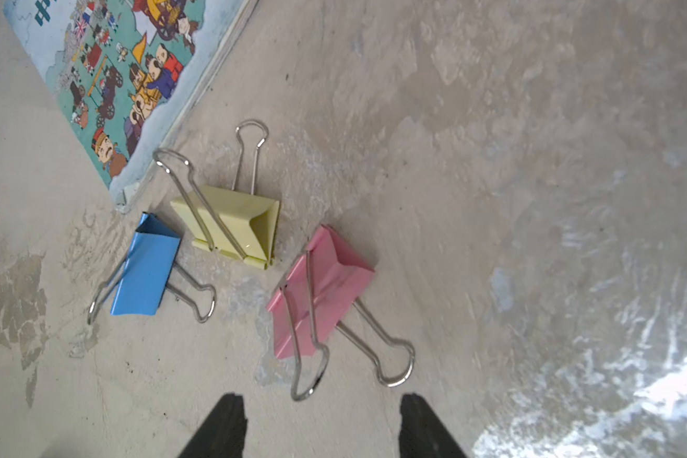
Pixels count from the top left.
Suppose I flip the picture like a mirror. Where does the blue clip at (x=147, y=265) land relative to the pink clip at (x=322, y=298): left or right?
Answer: Right.
If the blue clip at (x=147, y=265) and the pink clip at (x=322, y=298) were swept rightward together in the camera's view, which of the blue clip at (x=147, y=265) or the pink clip at (x=322, y=298) would be at the back, liable to be bumped from behind?
Answer: The blue clip.
To open up the sideways distance to the yellow clip at (x=232, y=225), should the arm shift right or left as seen by the wrist camera?
Answer: Right.
Reading the picture as a north-up map, is the pink clip at (x=322, y=298) further north than the yellow clip at (x=232, y=225)?
Answer: No.
